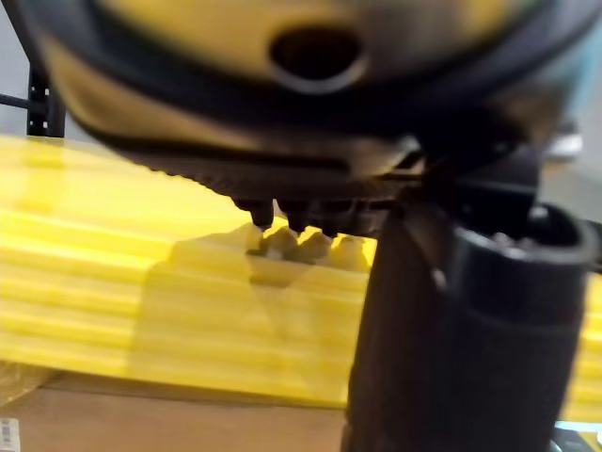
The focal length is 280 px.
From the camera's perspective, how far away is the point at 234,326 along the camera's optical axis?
11.1 cm

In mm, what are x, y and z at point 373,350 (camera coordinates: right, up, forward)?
(13, -24, 60)

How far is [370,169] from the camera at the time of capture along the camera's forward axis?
5.4 cm

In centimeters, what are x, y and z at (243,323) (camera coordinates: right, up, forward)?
(-2.7, -3.3, 11.1)

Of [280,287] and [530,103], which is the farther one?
[280,287]

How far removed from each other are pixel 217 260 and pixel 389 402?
78 millimetres

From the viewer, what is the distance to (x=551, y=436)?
46 millimetres

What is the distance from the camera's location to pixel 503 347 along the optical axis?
4.2 centimetres

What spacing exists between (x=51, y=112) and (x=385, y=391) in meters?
0.730

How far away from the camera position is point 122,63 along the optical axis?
0.041 meters

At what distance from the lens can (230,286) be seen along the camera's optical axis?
0.353 feet

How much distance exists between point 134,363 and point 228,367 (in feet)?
0.125

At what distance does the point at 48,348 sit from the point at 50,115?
2.026 ft

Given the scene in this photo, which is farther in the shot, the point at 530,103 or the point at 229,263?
the point at 229,263

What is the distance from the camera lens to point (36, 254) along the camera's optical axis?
0.104 m

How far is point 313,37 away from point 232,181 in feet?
0.110

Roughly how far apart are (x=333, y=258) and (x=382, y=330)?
61 mm

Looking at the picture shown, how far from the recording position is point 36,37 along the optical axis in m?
0.040

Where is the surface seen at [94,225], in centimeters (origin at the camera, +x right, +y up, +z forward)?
(-8.6, 0.6, 11.1)

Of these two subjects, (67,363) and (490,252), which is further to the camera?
(67,363)

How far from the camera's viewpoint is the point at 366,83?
0.141 feet
